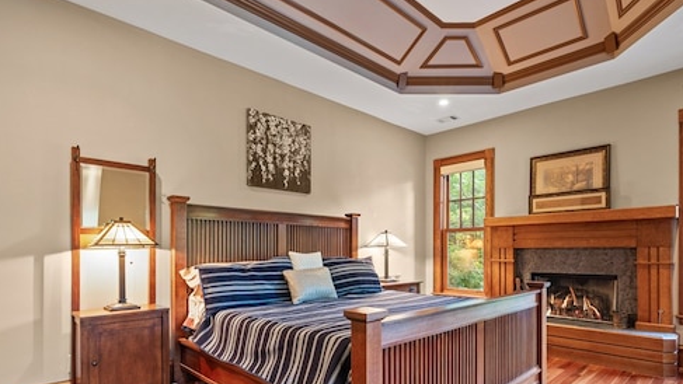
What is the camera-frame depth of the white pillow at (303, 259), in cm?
354.1
